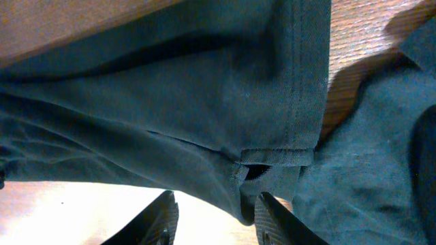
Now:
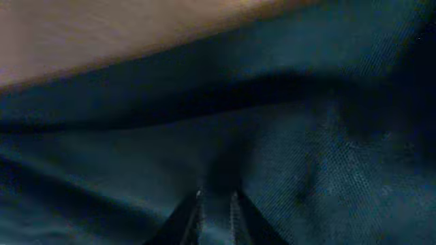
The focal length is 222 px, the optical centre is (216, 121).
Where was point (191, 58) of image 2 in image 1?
[144, 28]
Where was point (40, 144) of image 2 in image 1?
[56, 93]
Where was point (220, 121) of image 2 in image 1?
[165, 68]
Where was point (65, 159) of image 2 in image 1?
[73, 102]
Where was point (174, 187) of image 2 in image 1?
[141, 114]
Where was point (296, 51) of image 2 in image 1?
[202, 19]
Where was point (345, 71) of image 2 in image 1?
[232, 31]
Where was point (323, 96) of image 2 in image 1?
[222, 47]
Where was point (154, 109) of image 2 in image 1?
[126, 63]
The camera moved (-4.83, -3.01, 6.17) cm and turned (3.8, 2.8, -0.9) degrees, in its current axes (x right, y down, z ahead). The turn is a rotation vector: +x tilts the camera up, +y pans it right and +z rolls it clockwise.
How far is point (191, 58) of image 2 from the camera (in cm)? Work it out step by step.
Match in image 1: (144, 28)
Lens distortion: small
With the camera's turn undone = (144, 28) rotated by (-3.8, -2.8, 0.9) degrees = (135, 42)
Shift in x = 135 - 191 = -56 px
Pixels from centre = 135 - 216 = -81 px
Depth = (focal length * move right - pixels from centre * move ahead) / shift = (222 * (-4.83) - (-81) * 6.17) / (-56) = (-1072.26 - (-499.77)) / (-56) = -572.49 / (-56) = 10.2 cm
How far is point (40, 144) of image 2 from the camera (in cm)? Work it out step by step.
Match in image 1: (56, 93)
Lens distortion: small
With the camera's turn undone = (56, 93) rotated by (-3.8, -2.8, 0.9) degrees = (40, 104)
Shift in y = 104 - 144 = -40 px
Pixels from centre = 104 - 121 = -17 px
Depth = (focal length * move down - pixels from centre * move ahead) / shift = (222 * (-3.01) - (-17) * 6.17) / (-40) = (-668.22 - (-104.89)) / (-40) = -563.33 / (-40) = 14.1 cm
